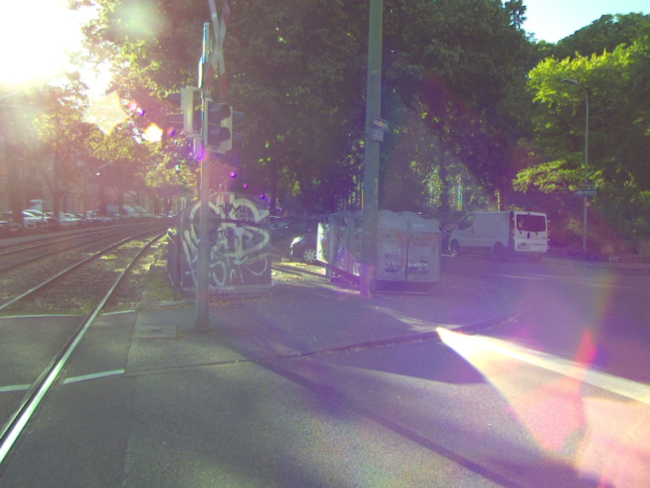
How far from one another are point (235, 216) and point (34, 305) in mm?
3526

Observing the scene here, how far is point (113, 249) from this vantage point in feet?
68.8

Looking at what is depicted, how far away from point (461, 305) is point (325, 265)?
500 cm

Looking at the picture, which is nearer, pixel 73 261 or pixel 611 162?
pixel 73 261

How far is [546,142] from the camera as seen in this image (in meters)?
43.5

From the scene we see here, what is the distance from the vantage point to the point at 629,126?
98.4ft

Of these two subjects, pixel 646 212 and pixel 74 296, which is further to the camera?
pixel 646 212

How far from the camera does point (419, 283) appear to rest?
11.0 m

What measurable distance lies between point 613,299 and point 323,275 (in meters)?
5.77

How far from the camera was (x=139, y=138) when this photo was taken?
2229 inches

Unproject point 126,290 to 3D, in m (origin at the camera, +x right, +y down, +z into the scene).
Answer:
(-4.03, 0.90, 10.72)

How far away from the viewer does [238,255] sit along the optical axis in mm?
9672

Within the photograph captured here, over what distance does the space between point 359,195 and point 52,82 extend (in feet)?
94.4

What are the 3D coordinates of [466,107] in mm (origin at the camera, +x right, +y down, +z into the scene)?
(5000, -4660, 19204)

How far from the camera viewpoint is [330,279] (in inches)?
464

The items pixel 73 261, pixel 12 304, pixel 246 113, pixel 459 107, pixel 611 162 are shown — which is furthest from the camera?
pixel 611 162

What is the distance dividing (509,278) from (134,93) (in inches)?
755

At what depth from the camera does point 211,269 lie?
31.3 feet

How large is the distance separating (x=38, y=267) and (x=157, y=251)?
14.7 ft

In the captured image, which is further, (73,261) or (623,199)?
(623,199)

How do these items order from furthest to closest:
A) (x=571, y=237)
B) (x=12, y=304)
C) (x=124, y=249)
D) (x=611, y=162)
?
1. (x=611, y=162)
2. (x=571, y=237)
3. (x=124, y=249)
4. (x=12, y=304)

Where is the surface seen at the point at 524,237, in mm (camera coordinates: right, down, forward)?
(7678, -248, 21330)

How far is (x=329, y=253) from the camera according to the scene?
13.5 m
